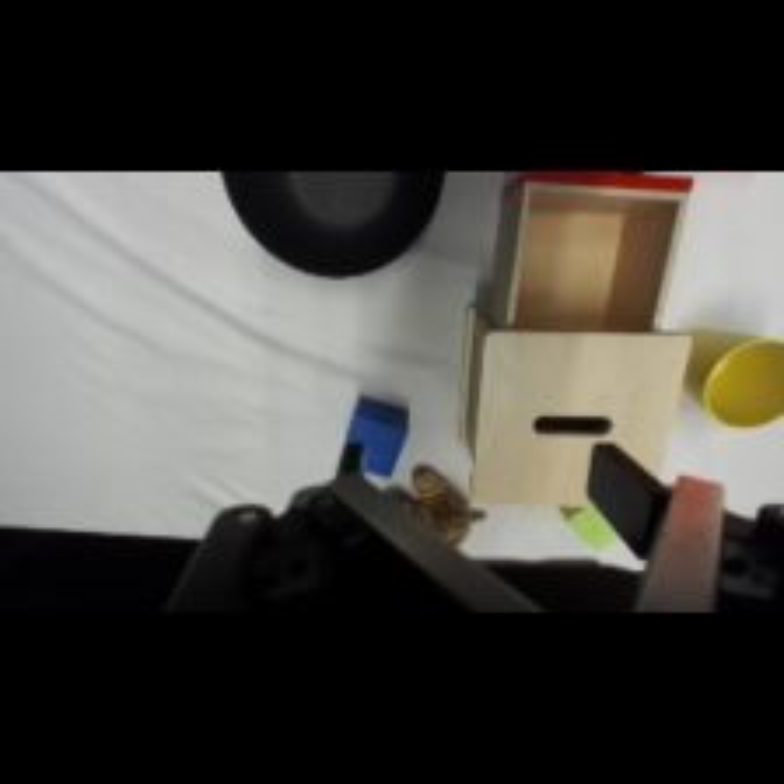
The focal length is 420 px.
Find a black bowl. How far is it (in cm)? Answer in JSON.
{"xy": [327, 225], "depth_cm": 39.7}
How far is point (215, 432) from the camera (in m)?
0.48
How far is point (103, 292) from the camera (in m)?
0.43
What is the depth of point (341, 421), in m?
0.47
